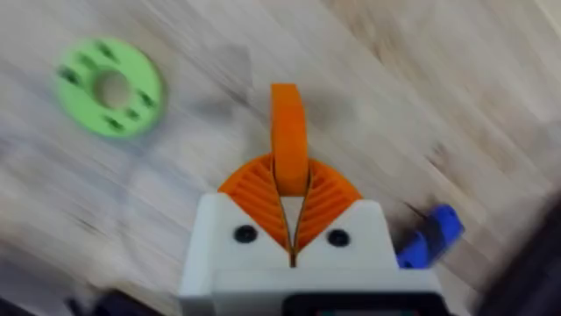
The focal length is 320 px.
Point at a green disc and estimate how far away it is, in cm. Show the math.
Pixel: (100, 56)
Edges: (106, 37), (111, 136)
Size in the image = √((111 − 106)² + (136 − 37)²) = 99 px
Physical size ≈ 9.0 cm
Depth = focal length × physical size ÷ size in the image = 320 × 9.0 ÷ 99 = 29.1 cm
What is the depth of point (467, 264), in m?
0.443
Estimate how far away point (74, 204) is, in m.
0.331
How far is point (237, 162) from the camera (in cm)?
35.8
